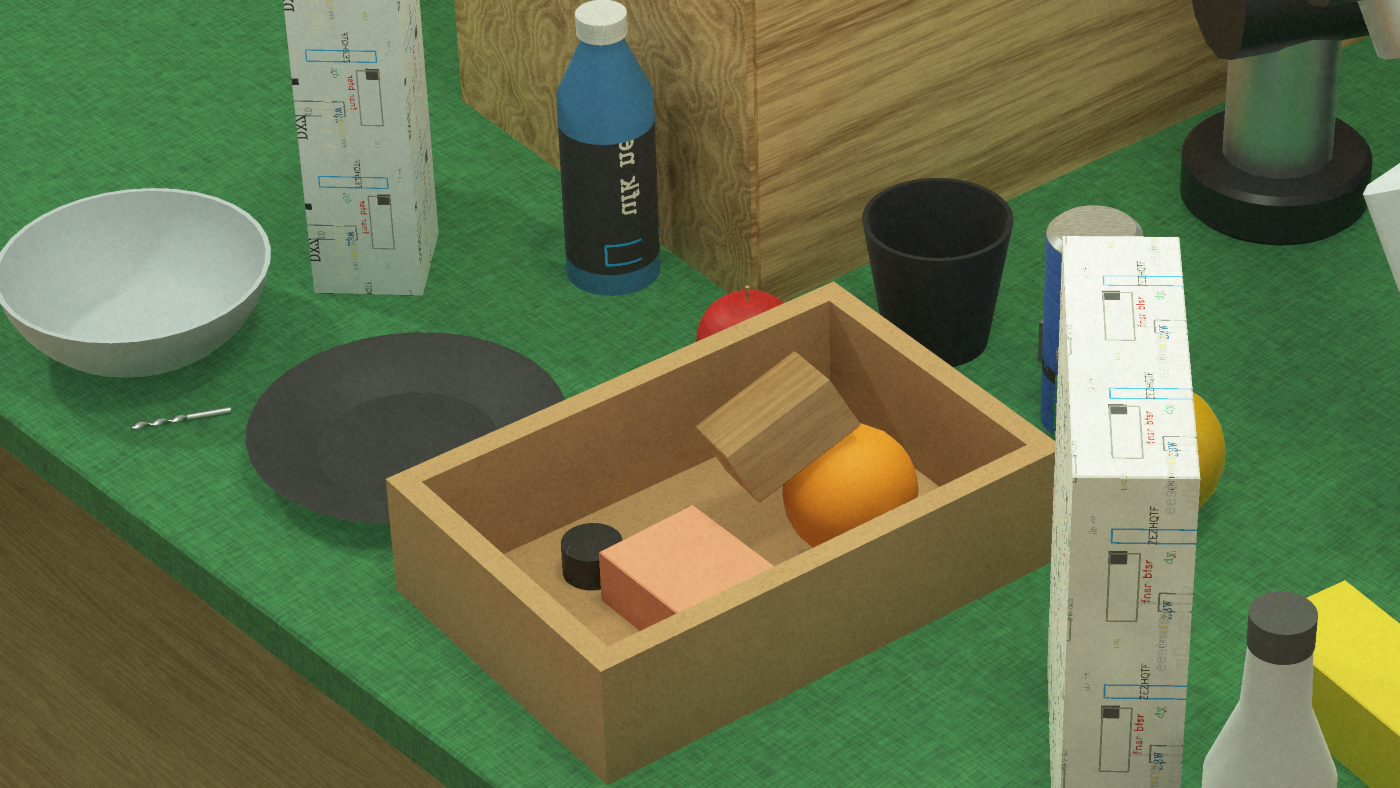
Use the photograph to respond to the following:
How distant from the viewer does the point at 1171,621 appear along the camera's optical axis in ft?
5.53

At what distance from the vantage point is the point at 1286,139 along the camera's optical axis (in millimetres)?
2249

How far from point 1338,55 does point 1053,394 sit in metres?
0.31

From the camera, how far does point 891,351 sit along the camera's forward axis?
2067mm

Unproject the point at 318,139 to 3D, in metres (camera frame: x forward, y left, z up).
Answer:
(2.189, 0.224, 0.149)

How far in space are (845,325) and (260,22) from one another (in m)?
0.61

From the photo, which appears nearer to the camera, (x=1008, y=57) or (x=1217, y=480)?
(x=1217, y=480)

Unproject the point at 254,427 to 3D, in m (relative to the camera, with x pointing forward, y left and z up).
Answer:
(2.115, 0.252, -0.019)

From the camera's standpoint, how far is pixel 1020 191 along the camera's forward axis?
232.1cm

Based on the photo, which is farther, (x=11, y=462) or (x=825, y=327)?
(x=11, y=462)

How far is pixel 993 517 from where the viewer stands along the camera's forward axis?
197.7cm

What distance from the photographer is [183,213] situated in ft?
7.40

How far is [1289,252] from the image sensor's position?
2.26 m

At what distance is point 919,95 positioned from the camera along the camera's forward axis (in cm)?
222.3

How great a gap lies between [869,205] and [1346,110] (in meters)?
0.40

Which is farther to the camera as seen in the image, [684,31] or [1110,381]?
[684,31]

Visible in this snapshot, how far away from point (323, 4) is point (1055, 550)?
22.44 inches
